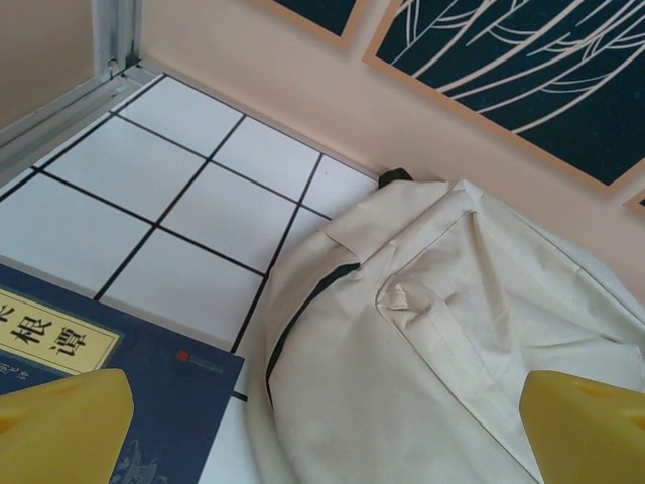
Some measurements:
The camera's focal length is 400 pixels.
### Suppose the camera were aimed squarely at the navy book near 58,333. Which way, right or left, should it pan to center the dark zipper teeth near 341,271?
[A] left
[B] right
[B]

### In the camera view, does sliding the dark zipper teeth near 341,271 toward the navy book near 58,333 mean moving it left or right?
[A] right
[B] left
[B]

